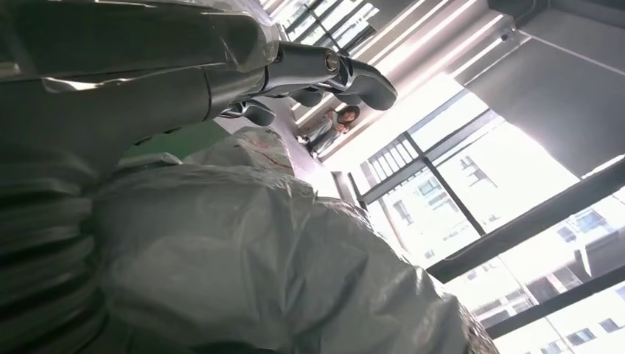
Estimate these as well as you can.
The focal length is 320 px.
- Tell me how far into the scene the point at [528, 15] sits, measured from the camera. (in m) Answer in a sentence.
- The range from the camera to the point at [528, 15] is 3.652 metres.
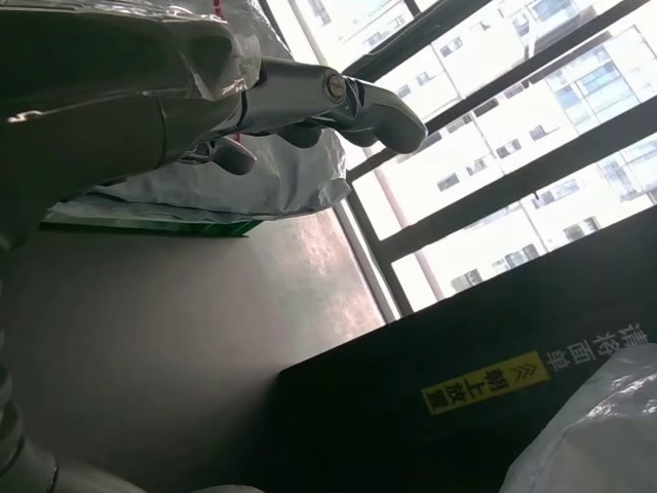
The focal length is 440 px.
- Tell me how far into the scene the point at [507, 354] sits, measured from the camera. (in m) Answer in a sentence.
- The range from the camera to the point at [507, 354] is 0.300 metres.
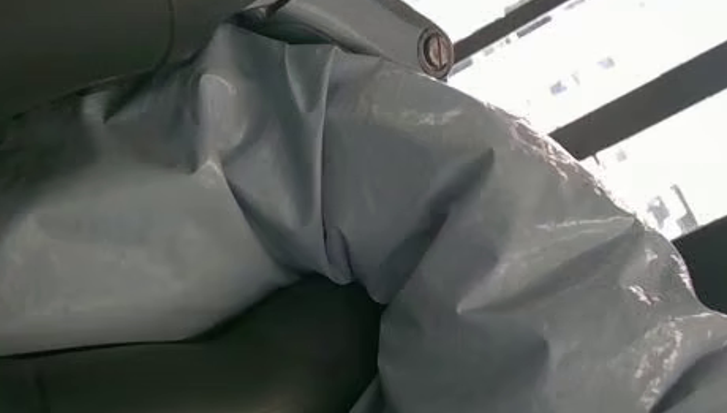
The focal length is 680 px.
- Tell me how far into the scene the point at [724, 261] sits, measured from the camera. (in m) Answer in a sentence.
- The range from the camera to the point at [724, 261] is 0.312 metres.
